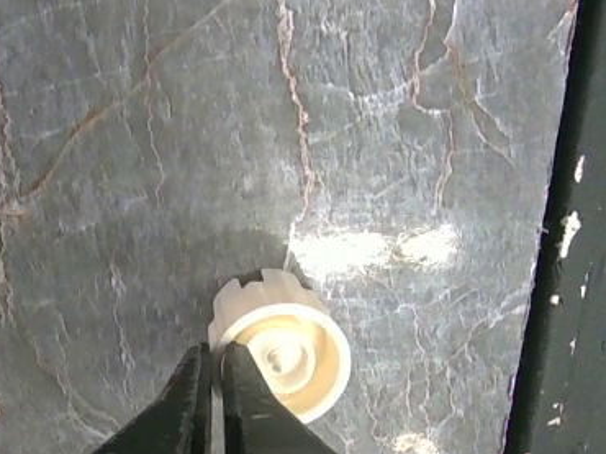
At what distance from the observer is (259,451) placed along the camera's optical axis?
86 mm

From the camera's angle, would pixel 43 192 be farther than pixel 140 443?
Yes

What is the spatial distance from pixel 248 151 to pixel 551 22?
7.8cm

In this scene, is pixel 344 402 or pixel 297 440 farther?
pixel 344 402

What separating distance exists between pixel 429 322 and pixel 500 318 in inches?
0.80

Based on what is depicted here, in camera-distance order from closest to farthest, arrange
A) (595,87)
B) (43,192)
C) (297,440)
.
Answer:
(297,440)
(43,192)
(595,87)

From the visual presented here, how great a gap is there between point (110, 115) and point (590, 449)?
0.570 feet

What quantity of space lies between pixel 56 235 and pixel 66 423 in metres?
0.054

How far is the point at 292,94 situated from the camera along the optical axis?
155 millimetres

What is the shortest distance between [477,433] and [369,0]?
12.6cm

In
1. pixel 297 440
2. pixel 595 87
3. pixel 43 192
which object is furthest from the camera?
pixel 595 87

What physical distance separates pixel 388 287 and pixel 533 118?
55mm

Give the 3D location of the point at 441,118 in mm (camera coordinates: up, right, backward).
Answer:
(26, 33, -164)

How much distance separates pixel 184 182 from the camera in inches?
6.11

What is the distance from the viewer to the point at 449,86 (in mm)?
162

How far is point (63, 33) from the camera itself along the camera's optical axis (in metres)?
0.140

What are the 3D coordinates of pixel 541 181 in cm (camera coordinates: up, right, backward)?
(1.1, 6.1, -17.5)

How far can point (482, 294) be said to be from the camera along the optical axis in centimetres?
18.1

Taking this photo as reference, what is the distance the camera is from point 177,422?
0.340 feet

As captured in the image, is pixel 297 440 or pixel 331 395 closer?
pixel 297 440

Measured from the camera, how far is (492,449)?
198 millimetres

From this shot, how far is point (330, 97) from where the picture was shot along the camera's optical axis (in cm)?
15.7

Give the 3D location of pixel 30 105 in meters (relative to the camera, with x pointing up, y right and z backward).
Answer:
(0.028, -0.062, -0.143)
